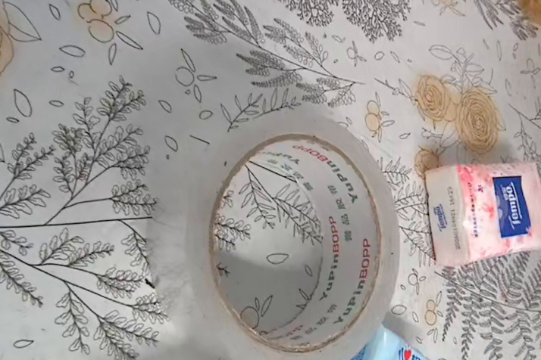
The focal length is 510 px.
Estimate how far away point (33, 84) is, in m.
0.19
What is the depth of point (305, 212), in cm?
25.5
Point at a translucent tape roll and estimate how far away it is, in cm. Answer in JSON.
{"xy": [292, 233], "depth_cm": 25.0}
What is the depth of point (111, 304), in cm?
20.1
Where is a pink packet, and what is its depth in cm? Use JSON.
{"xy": [483, 201], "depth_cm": 28.5}
